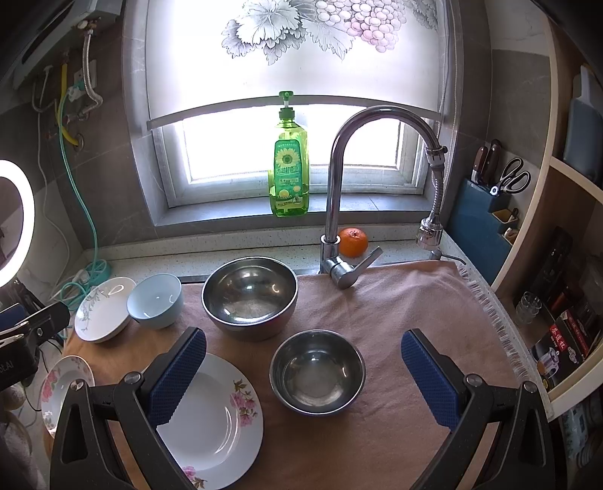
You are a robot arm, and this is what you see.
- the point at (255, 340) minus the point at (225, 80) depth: -72 millimeters
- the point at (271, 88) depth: 416 millimeters
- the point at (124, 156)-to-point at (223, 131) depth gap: 135 millimeters
